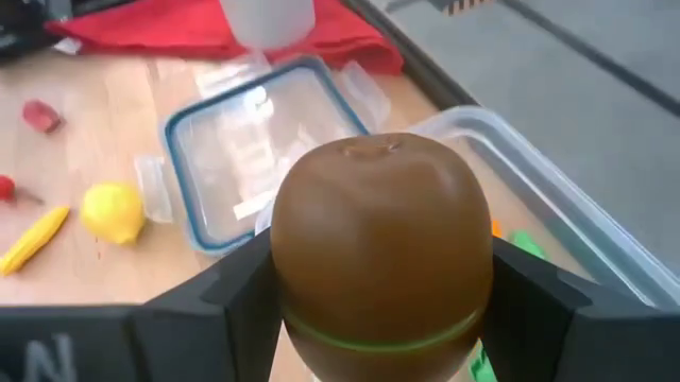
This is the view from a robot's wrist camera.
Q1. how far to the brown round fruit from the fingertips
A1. The fingertips are 4.4 centimeters from the brown round fruit.

